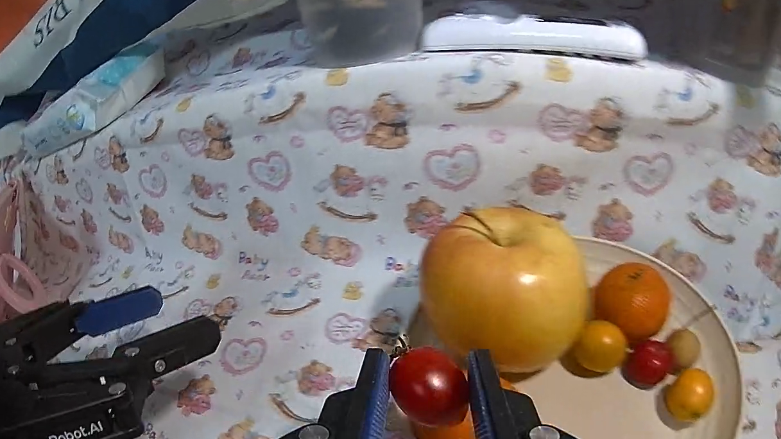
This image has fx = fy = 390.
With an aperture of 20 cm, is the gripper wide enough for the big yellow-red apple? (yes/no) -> Yes
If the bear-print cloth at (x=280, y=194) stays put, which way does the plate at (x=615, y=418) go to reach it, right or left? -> Left
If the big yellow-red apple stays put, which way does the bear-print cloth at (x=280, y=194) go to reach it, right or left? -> Right
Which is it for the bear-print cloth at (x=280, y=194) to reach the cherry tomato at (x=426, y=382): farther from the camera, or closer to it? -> Closer
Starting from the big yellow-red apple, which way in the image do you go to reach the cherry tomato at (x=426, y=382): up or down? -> Down
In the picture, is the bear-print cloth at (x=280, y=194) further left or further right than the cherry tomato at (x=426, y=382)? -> Left
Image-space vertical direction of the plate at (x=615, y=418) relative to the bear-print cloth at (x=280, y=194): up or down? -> Down
